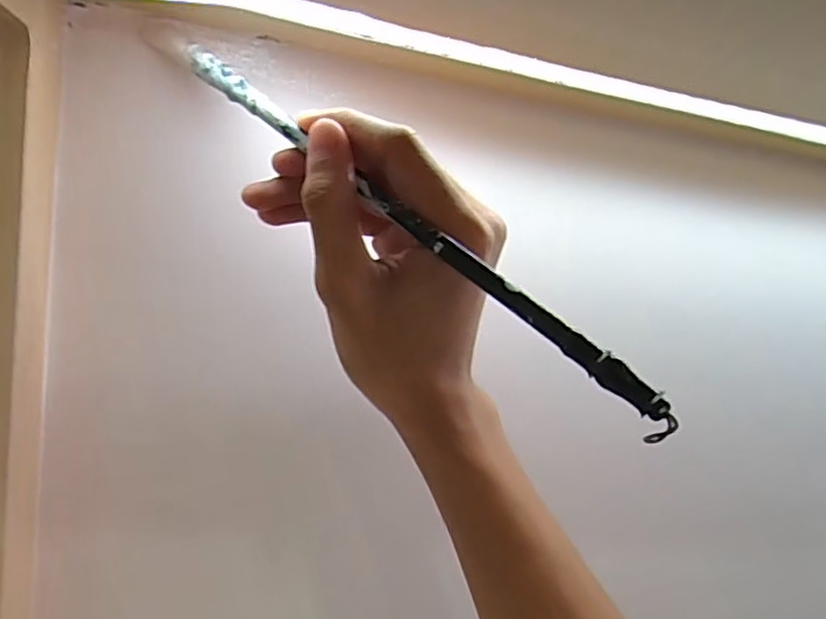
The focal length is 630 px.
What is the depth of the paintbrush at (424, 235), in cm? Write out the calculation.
Opposite edges: (196, 46), (675, 432)
Real span parallel to the image plane ≈ 22.6 cm
Apparent span = √((675 − 196)² + (432 − 46)²) = 615 px
Depth = focal length × real span / apparent span = 630 × 22.6 / 615 = 23.2 cm
